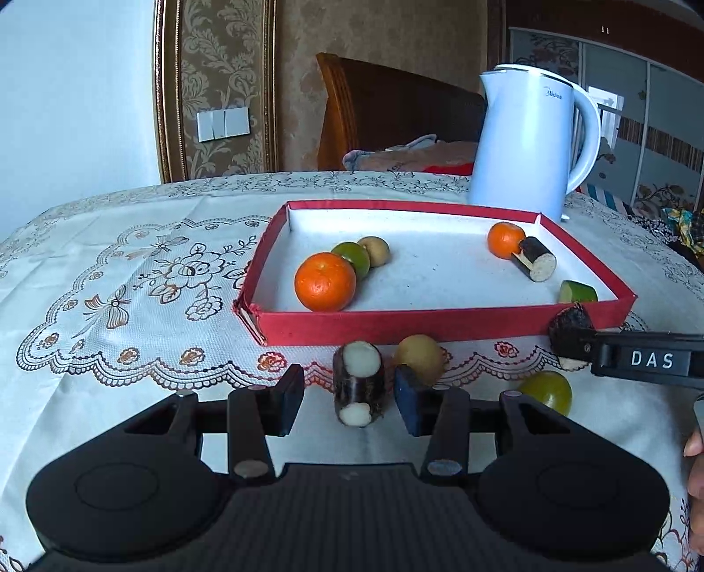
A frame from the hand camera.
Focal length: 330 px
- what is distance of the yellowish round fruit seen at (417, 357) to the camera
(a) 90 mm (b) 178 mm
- (b) 178 mm
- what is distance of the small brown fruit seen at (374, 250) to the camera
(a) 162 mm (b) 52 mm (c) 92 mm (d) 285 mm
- (d) 285 mm
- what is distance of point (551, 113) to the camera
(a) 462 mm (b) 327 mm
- (b) 327 mm
